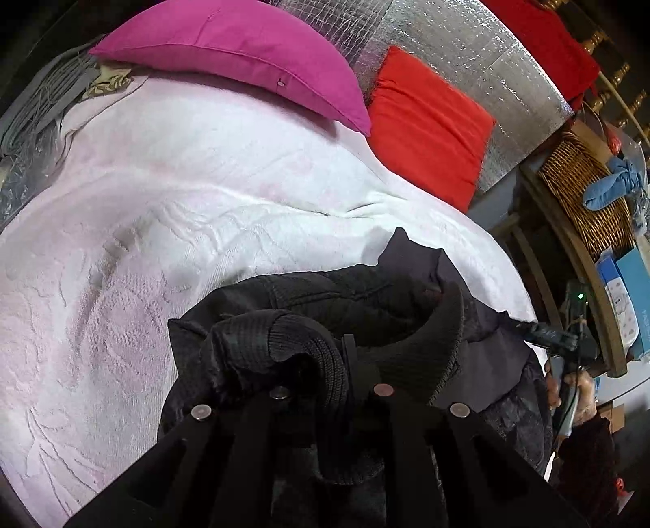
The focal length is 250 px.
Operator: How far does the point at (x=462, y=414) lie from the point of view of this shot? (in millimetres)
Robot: 65 mm
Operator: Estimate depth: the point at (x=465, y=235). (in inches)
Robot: 19.1 in
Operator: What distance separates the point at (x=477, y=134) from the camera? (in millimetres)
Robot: 534 mm
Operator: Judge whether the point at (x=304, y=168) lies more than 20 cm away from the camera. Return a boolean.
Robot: true
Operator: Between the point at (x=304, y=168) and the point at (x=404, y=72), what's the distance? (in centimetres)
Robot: 47.9 cm
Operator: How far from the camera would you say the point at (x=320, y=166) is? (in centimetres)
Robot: 29.9 cm
